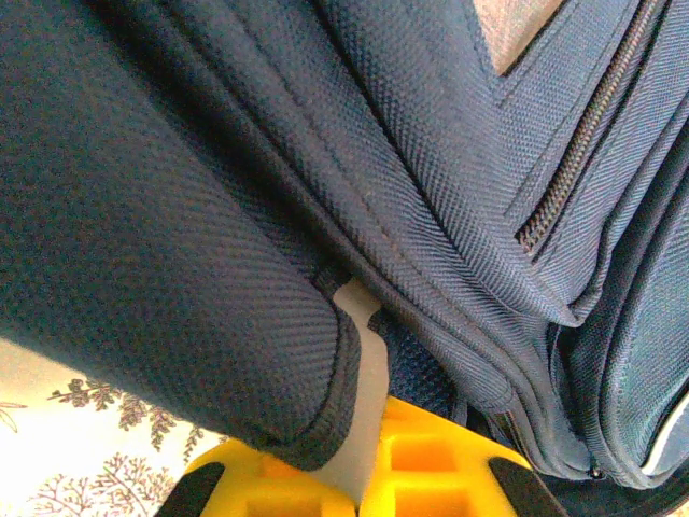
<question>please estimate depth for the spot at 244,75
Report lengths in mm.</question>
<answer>71 millimetres, roughly.</answer>
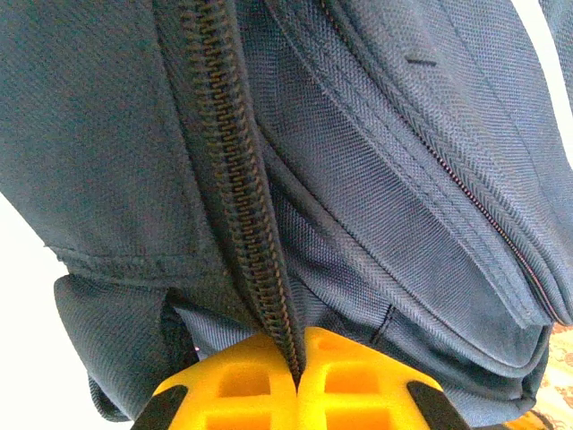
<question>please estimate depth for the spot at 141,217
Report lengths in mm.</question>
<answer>73 millimetres, roughly.</answer>
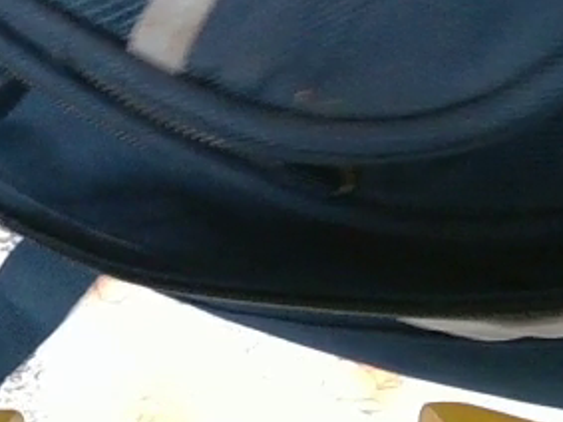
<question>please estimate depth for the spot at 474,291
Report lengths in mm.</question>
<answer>132 millimetres, roughly.</answer>
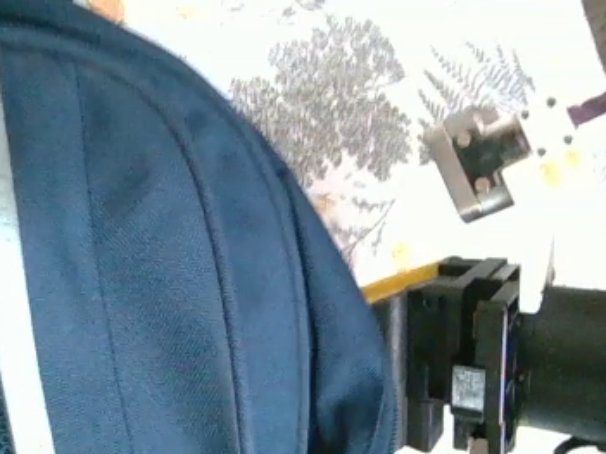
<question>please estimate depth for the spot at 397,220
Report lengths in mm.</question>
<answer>425 millimetres, roughly.</answer>
